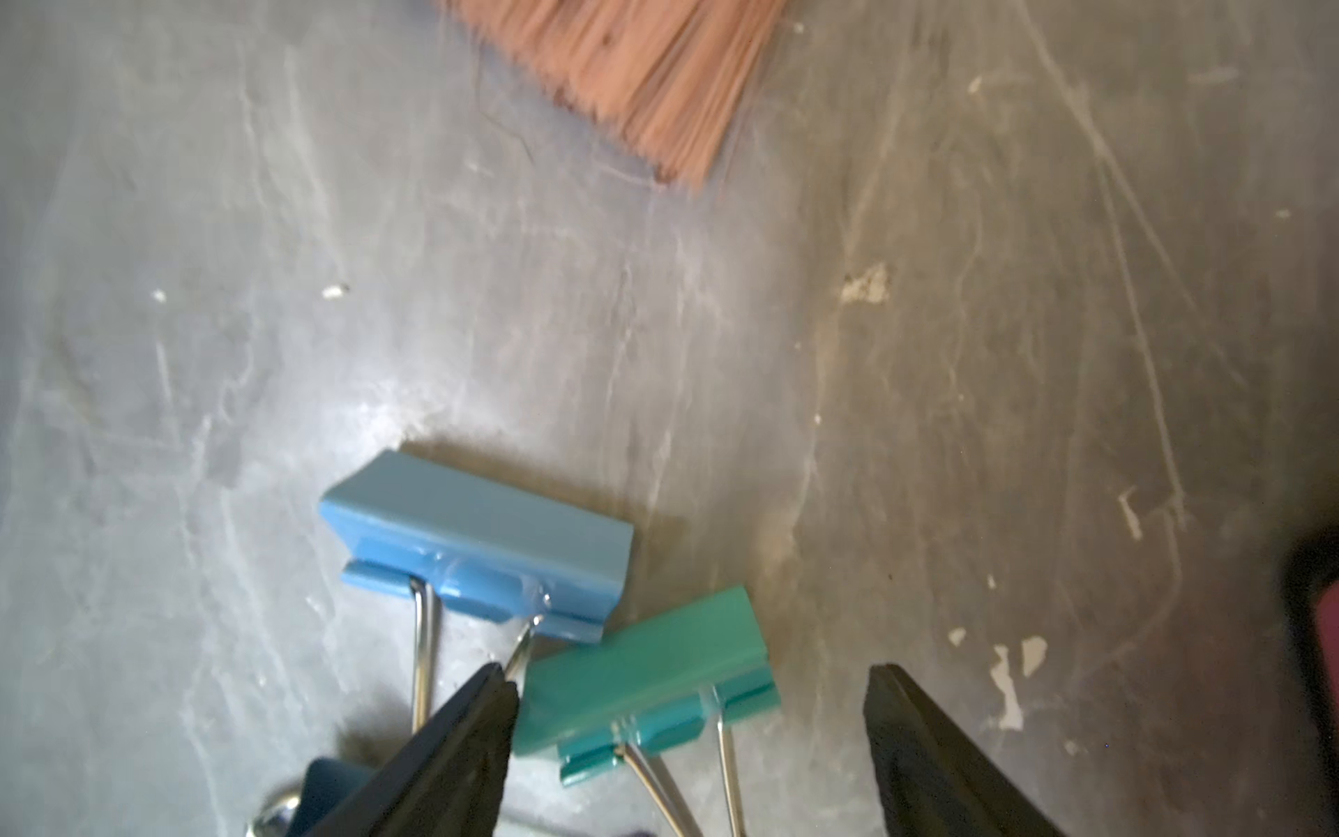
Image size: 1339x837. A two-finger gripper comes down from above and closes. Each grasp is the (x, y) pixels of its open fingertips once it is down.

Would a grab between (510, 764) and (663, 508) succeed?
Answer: Yes

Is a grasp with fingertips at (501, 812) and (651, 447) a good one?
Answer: Yes

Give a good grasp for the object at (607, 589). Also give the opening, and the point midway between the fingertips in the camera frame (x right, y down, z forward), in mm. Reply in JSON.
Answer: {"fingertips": [[525, 406], [557, 810]], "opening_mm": 87, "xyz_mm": [-30, 40, 100]}

